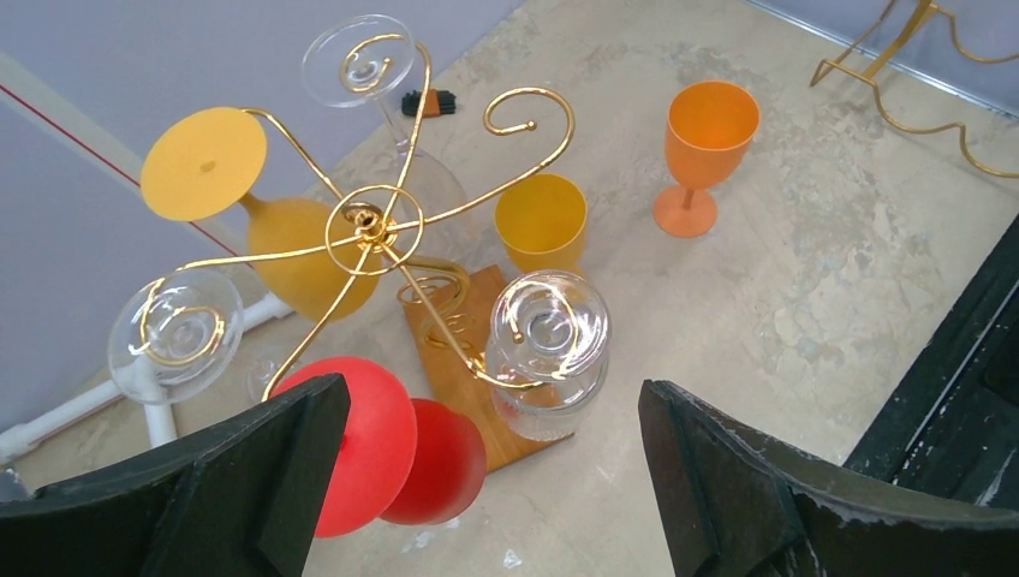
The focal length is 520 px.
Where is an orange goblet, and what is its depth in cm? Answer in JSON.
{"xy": [713, 111], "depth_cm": 50.8}
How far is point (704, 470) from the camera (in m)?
0.095
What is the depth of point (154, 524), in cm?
6.8
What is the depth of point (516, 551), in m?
0.500
